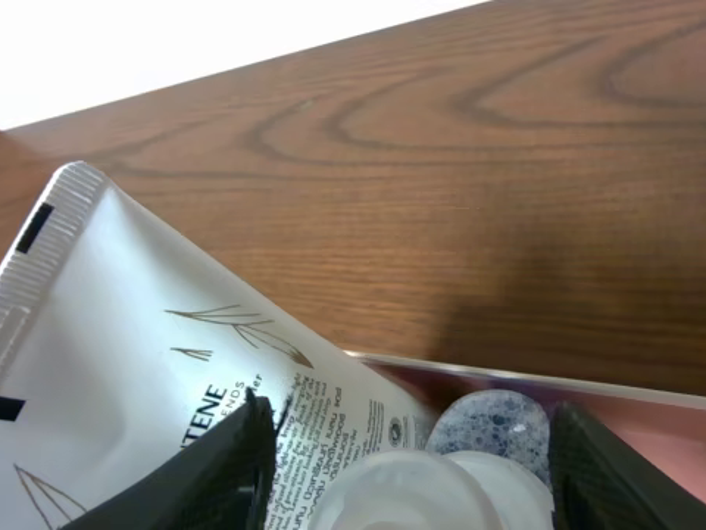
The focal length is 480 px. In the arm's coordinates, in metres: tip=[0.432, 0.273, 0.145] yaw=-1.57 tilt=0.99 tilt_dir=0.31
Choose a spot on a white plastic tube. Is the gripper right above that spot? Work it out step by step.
White plastic tube: pixel (116, 345)
Where the gripper would land: (486, 462)
Error right in the image ≈ -0.035 m
Error up in the image ≈ 0.011 m
Image right, in the arm's axes = (cos(yaw), sin(yaw)) = (cos(-1.57), sin(-1.57)) = (0.001, -1.000)
Image up, in the arm's axes = (-sin(yaw), cos(yaw)) = (1.000, 0.001)
Move = error right * image right + error up * image up = -0.035 * (0.001, -1.000) + 0.011 * (1.000, 0.001) = (0.011, 0.035) m
Target = tip + move = (0.432, 0.273) + (0.011, 0.035) = (0.443, 0.308) m
Distance to move = sqrt(0.011^2 + 0.035^2) = 0.037 m
Lined up (within 0.02 m)? 0.037 >= 0.02, so no
